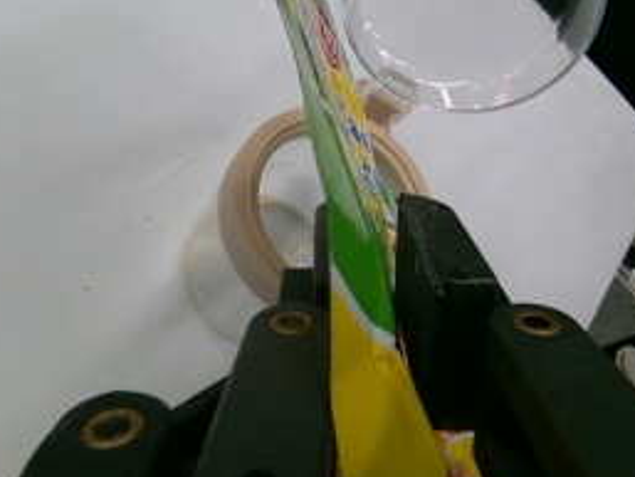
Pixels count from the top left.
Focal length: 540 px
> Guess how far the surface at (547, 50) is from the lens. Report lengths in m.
Somewhere near 0.173 meters.
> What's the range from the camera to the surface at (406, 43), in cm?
Close to 18.6 centimeters.
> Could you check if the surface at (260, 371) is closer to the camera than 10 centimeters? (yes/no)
Yes.
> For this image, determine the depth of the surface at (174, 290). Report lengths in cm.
Its depth is about 25.2 centimeters.
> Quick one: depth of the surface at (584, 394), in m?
0.061 meters or so.
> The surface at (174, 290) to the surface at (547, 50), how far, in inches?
Somewhere around 7.2 inches.
